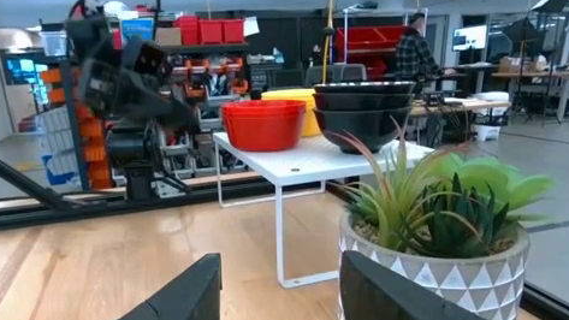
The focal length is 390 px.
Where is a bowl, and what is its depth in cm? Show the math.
Location: (330, 101)
Edge pixels: (315, 101), (410, 101)
Apparent size = 410 - 315 = 95 px
Physical size: about 10.5 cm
Distance from the camera = focal length * physical size / apparent size = 390 * 10.5 / 95 = 43.1 cm
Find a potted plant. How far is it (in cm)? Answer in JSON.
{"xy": [432, 223], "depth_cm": 25.7}
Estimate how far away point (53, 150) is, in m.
2.903
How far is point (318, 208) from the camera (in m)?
0.697
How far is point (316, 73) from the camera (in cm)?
289.7
